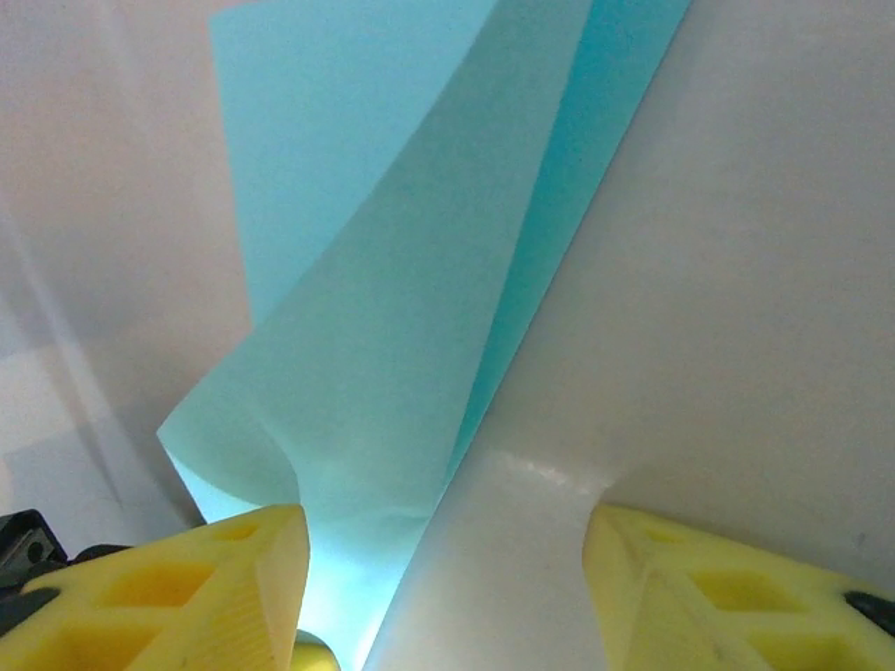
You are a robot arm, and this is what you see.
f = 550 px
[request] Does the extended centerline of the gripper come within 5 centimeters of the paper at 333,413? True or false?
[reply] true
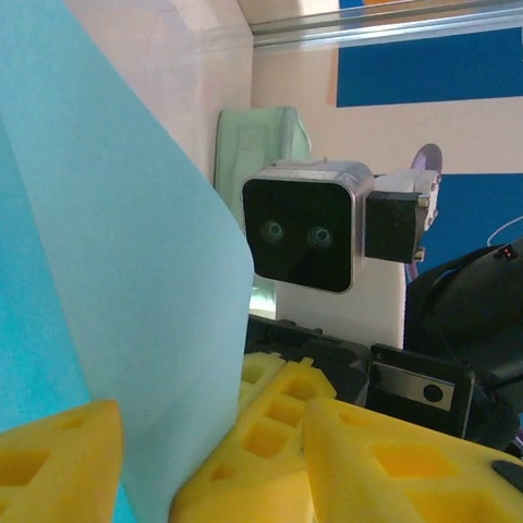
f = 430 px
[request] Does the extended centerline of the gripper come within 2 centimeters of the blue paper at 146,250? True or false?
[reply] false
